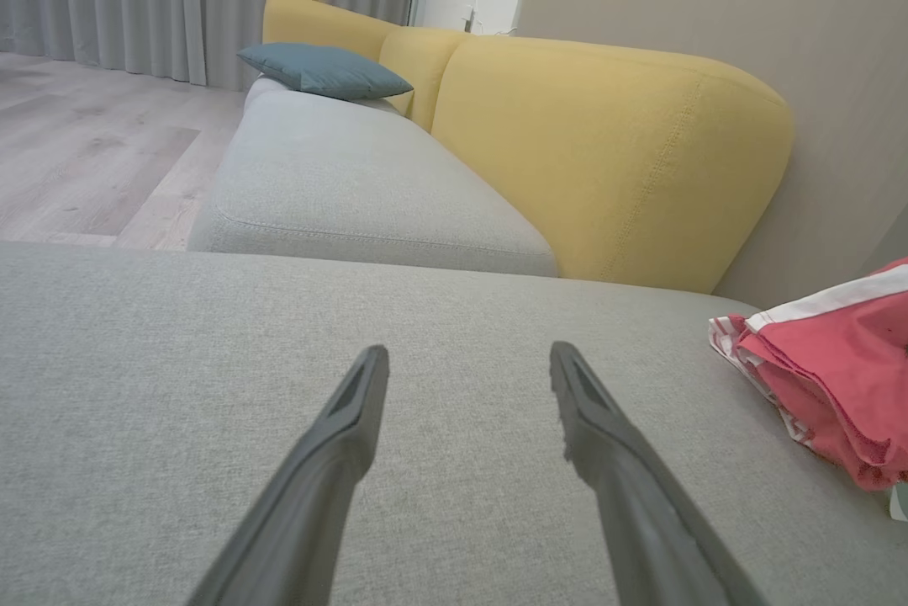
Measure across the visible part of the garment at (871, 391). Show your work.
Physical size ≈ 15.2 cm
Edges: (838, 285), (900, 482)
Size in pixels = √((900 - 838)² + (482 - 285)²) = 207 px
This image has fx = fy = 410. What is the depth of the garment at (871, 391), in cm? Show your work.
Distance from the camera = focal length · physical size / size in pixels = 410 · 15.2 / 207 = 30.1 cm
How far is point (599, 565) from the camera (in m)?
0.195
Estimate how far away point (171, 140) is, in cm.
171.9
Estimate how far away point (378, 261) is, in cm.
58.1
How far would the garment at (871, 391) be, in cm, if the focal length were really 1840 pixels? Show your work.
Distance from the camera = focal length · physical size / size in pixels = 1840 · 15.2 / 207 = 135.1 cm
